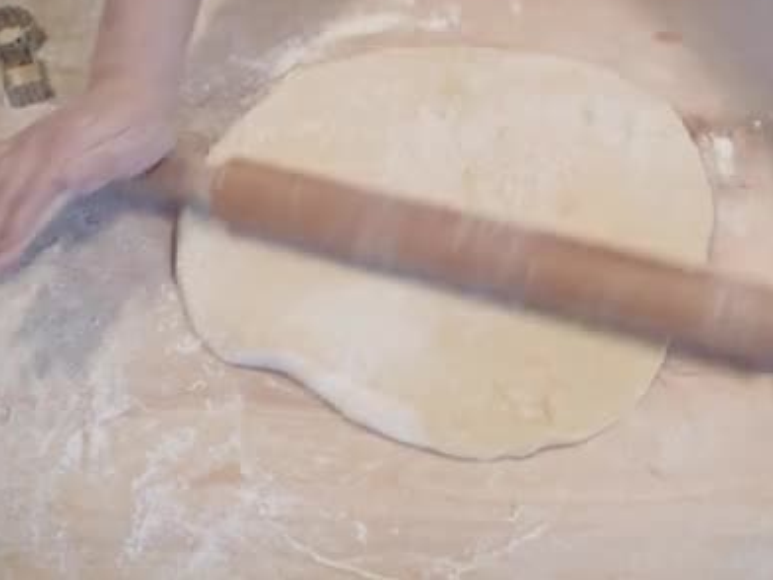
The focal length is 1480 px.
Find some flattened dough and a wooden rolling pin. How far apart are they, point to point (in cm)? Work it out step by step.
Flattened dough: pixel (470, 166), depth ≈ 93.5 cm
Wooden rolling pin: pixel (490, 259), depth ≈ 85.5 cm
Gap across the image ≈ 5.9 cm
Depth gap = 93.5 − 85.5 = 8.0 cm
Distance = √(gap across the image² + depth gap²) = √(5.9² + 8.0²) = 9.9 cm
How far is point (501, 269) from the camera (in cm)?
85.4
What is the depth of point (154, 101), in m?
0.903
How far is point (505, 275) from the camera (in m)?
0.855
